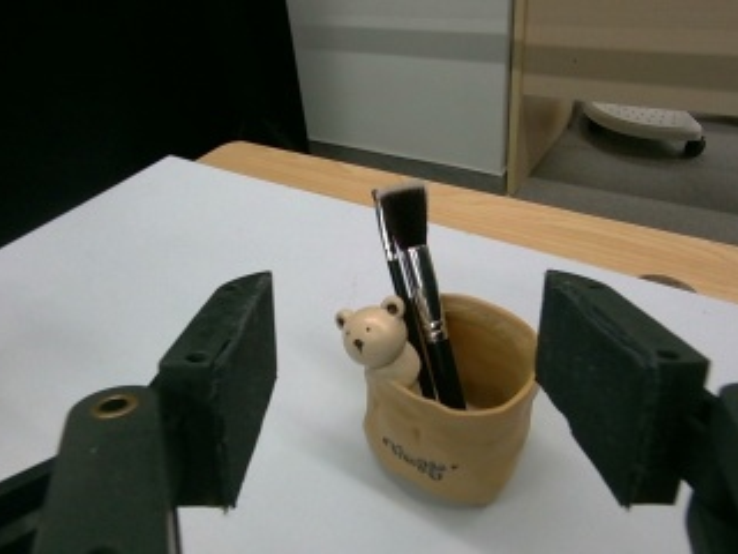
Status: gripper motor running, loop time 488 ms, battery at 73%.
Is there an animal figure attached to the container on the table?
Yes, a small bear figure is on the side of the container.
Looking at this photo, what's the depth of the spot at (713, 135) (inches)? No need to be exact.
68 inches
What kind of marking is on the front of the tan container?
Dark lettering
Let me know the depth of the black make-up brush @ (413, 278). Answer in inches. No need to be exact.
9 inches
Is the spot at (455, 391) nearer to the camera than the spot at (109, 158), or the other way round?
the spot at (455, 391)
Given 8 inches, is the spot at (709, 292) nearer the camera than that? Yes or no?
no
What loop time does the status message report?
488 ms
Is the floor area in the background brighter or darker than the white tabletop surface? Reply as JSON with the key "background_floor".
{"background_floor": "darker"}
